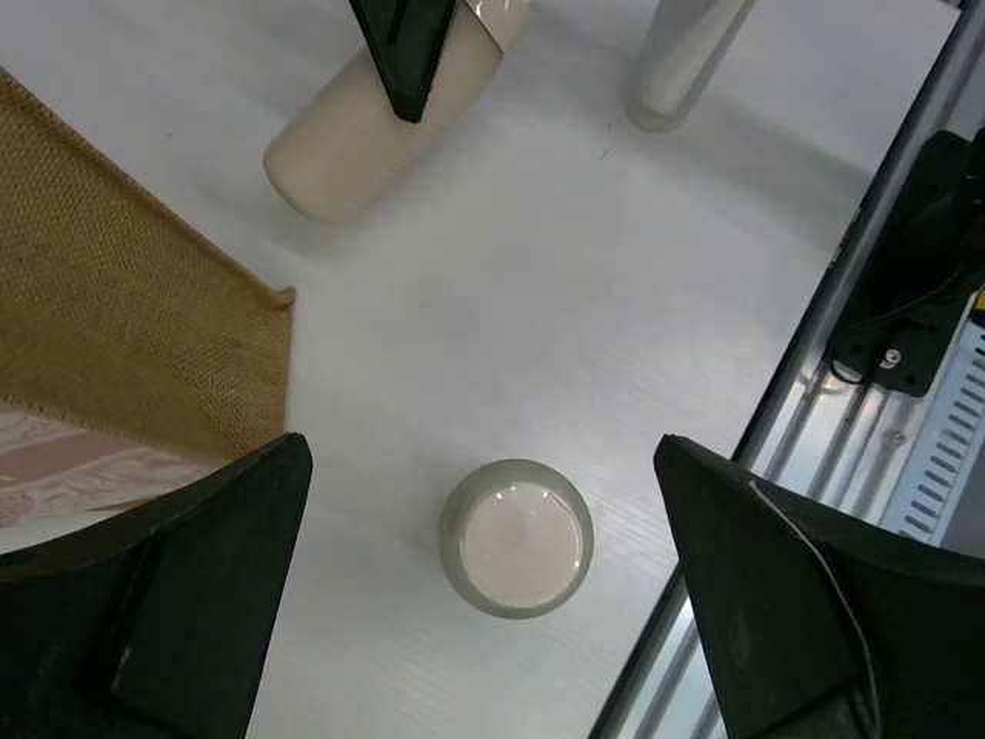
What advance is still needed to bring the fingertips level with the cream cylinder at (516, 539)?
Roughly 1.8 centimeters
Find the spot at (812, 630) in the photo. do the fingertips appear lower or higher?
Higher
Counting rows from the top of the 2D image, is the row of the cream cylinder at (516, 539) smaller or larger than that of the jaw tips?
Larger
